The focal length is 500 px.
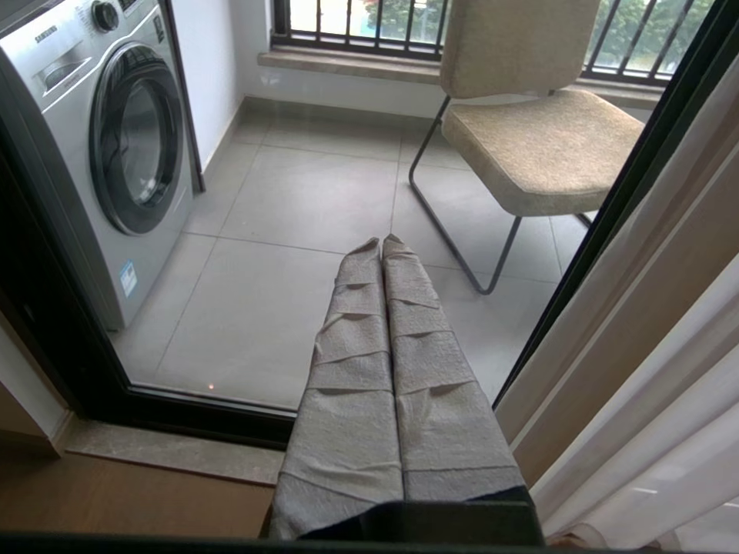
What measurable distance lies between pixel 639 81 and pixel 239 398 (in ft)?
5.210

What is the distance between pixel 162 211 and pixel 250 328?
367 millimetres

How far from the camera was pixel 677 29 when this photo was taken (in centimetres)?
162.5

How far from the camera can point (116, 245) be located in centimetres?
103.4

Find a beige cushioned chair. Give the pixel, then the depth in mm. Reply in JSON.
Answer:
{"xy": [536, 139], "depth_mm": 1286}

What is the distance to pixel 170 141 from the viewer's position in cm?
119.8

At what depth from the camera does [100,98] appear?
889 millimetres

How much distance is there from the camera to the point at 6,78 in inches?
26.76

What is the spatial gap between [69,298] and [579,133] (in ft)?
4.065

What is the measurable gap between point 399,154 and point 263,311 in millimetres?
762

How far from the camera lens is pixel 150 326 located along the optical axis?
1.217 m

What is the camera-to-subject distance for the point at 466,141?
1.293 meters

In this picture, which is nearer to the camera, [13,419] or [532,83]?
[13,419]

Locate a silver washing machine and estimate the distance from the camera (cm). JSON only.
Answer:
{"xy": [99, 145], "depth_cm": 90.5}

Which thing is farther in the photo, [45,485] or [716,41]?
[45,485]

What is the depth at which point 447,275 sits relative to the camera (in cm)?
139.0

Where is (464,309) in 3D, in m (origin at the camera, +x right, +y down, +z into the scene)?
(0.244, 0.087, 1.318)

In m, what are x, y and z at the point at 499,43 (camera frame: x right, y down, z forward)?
(0.333, -0.606, 1.312)

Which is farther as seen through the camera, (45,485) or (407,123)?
(407,123)
